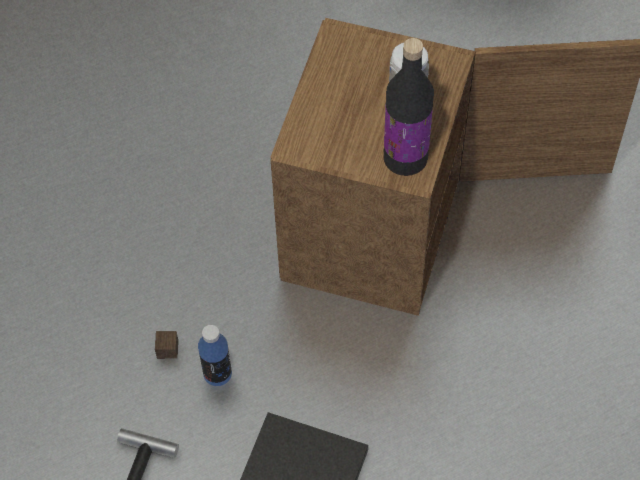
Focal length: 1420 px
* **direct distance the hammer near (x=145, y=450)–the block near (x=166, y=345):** 21 cm
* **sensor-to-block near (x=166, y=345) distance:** 267 cm
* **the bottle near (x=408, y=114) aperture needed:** 7 cm
